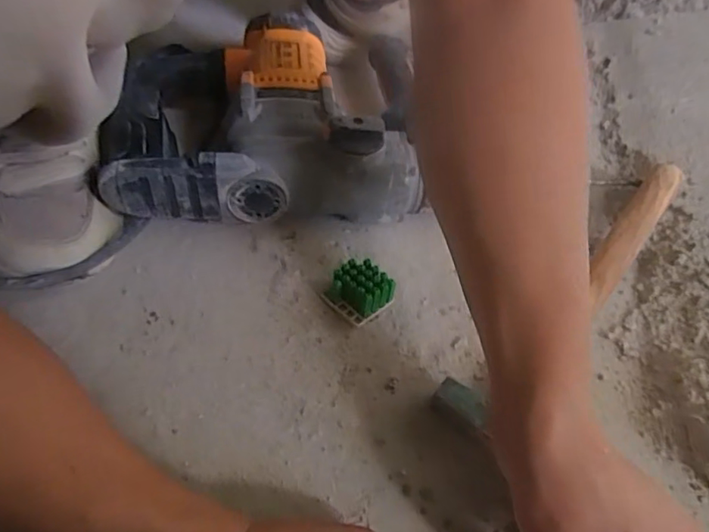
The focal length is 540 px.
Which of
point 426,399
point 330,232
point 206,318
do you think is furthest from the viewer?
point 330,232

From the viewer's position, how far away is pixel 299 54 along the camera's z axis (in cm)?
50.1

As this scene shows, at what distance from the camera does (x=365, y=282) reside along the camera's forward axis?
400 millimetres

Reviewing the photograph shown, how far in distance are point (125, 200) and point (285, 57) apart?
19.6cm

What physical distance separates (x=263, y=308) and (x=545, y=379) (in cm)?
22.7

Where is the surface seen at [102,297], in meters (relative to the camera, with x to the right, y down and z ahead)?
(-0.192, 0.025, 0.414)

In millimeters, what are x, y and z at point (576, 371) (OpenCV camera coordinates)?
(106, 50, 257)

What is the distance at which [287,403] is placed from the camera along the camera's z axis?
0.365m

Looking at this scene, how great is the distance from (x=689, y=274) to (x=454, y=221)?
0.813 ft

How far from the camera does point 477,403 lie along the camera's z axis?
0.344 metres

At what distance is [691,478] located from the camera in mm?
343

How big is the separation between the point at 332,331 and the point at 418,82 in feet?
0.610

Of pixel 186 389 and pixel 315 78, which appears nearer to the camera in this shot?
pixel 186 389

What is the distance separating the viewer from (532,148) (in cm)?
27.5

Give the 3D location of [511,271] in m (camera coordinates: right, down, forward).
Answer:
(0.079, 0.003, 0.275)

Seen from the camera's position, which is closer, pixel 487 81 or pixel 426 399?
pixel 487 81

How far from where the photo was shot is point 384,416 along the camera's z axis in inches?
14.21

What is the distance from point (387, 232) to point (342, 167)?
75 mm

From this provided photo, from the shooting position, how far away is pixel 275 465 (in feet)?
1.110

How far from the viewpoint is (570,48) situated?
270 millimetres

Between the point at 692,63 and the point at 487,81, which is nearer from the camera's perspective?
the point at 487,81

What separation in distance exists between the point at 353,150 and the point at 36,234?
23.9 centimetres

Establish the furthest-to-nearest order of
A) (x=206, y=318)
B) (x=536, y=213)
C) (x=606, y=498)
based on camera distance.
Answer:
(x=206, y=318) → (x=536, y=213) → (x=606, y=498)
